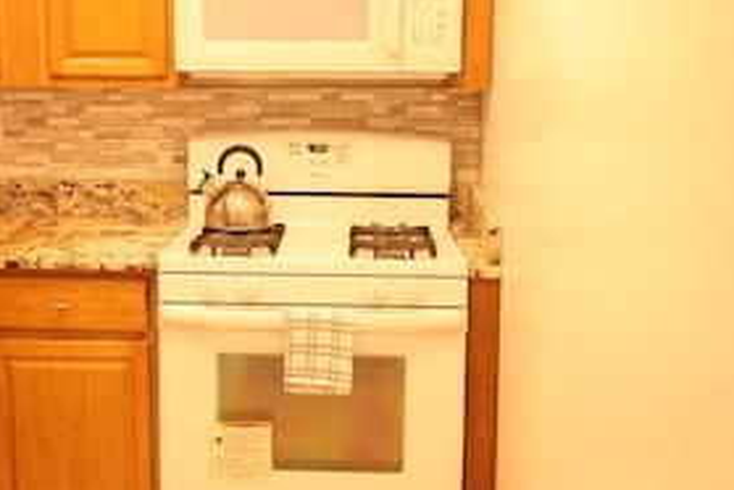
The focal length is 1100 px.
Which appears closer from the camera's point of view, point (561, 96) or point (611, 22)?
point (611, 22)

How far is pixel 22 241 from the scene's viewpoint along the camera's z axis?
296 cm

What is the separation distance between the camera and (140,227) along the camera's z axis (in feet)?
10.7

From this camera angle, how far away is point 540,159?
2230 mm

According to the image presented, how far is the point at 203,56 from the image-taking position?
296 centimetres

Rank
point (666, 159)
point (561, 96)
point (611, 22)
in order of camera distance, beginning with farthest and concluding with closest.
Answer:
point (561, 96), point (611, 22), point (666, 159)

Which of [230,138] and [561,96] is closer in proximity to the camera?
[561,96]

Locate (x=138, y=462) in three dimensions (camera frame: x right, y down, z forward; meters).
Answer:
(-0.61, 0.58, 2.90)

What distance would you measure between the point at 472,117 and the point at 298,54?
65cm

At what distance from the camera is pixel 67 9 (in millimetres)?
3004

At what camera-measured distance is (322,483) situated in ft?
9.24

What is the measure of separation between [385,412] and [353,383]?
0.11 meters

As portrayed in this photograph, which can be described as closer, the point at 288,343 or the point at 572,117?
the point at 572,117

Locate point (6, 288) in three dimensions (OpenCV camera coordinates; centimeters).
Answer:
(-94, 11, 281)

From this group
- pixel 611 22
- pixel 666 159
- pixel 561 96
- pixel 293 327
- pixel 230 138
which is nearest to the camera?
pixel 666 159

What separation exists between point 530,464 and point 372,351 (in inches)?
22.7

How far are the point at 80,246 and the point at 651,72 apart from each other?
1.88 meters

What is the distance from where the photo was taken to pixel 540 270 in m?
2.23

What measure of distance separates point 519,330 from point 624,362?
96 centimetres

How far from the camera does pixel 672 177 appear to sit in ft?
4.36

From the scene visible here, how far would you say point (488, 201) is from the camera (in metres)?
3.08

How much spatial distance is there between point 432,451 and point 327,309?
46 centimetres

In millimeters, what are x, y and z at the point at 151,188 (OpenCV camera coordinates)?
(-671, -176, 3362)
